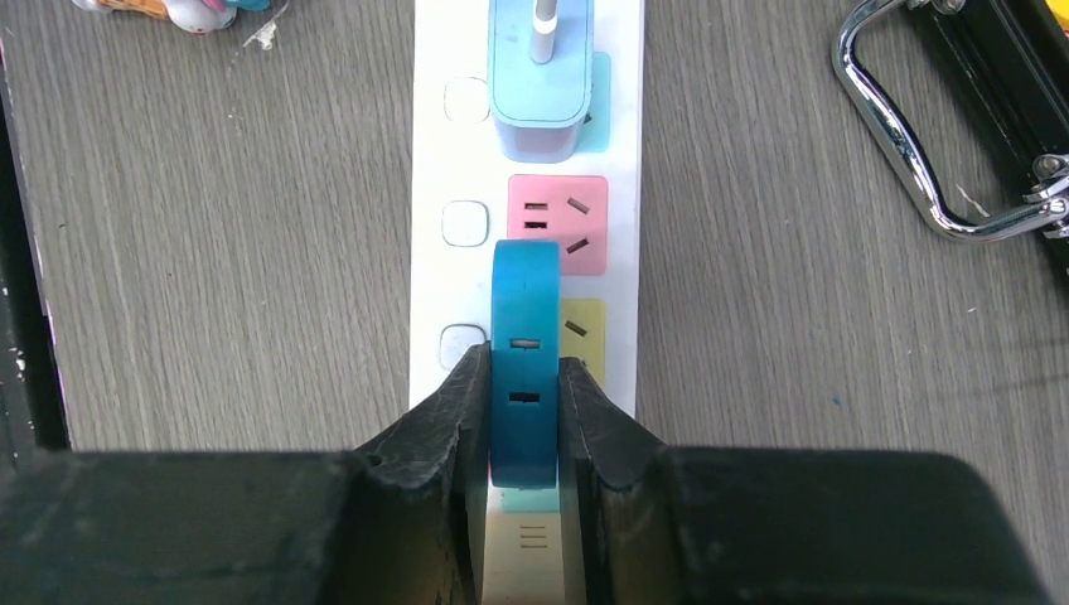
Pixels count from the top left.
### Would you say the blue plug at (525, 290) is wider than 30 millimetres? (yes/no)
no

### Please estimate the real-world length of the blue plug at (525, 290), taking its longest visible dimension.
60 millimetres

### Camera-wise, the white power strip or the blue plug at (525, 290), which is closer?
the blue plug

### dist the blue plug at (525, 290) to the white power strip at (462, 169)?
71 millimetres

